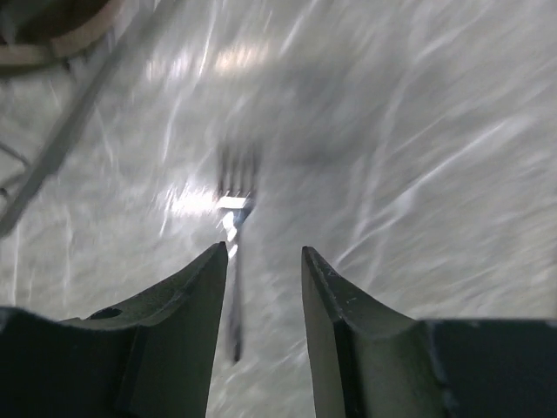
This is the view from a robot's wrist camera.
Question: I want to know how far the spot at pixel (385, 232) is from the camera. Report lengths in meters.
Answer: Somewhere near 0.252 meters.

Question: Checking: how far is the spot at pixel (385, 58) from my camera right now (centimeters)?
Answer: Close to 20.9 centimeters.

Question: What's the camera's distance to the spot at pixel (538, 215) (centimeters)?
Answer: Around 25.0 centimeters.

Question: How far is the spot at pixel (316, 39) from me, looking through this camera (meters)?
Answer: 0.204 meters.

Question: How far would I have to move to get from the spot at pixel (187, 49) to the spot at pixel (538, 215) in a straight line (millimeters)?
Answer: Just about 272 millimeters.

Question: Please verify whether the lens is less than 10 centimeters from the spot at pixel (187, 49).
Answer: No.

